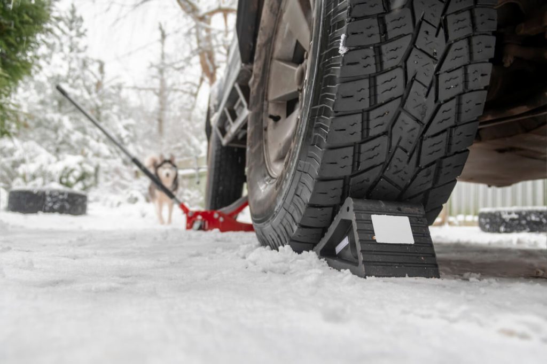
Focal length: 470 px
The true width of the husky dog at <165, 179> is 28.7 centimetres.
